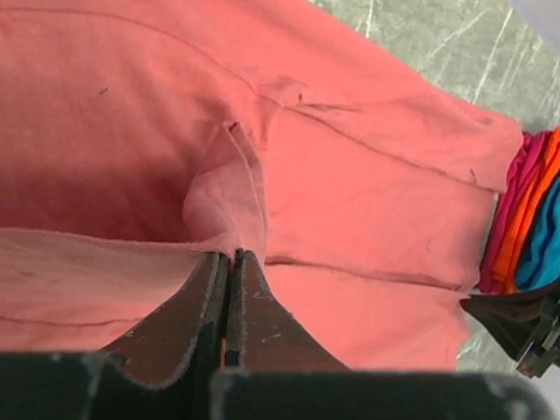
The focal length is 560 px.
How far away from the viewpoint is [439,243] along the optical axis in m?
0.577

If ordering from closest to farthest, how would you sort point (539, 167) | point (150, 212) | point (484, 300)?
point (150, 212)
point (484, 300)
point (539, 167)

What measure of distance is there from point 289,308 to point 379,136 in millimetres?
156

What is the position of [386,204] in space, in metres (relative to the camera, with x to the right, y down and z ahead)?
(0.093, -0.005, 0.491)

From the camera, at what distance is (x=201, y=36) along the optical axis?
31.9 cm

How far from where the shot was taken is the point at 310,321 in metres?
0.449

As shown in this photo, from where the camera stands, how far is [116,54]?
0.285 meters

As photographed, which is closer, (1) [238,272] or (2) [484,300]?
(1) [238,272]

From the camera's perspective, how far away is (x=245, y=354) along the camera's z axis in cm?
7.9

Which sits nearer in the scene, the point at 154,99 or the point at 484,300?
the point at 154,99

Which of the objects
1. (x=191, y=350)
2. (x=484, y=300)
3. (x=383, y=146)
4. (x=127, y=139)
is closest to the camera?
(x=191, y=350)

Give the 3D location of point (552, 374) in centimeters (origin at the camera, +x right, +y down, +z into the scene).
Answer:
(40.3, 24.3, 83.8)

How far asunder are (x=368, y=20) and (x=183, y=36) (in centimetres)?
17.5

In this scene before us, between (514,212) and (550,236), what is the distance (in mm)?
46

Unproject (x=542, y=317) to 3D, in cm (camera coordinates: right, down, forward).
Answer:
(23.6, 9.6, 50.8)

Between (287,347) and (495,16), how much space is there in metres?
0.573

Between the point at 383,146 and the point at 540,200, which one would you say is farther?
the point at 540,200

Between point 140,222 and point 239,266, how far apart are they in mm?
201

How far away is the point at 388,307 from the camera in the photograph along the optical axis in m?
0.530

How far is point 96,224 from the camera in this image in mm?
297

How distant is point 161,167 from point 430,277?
35.7 cm

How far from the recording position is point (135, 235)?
315 millimetres

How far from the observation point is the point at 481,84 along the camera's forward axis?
57.4cm
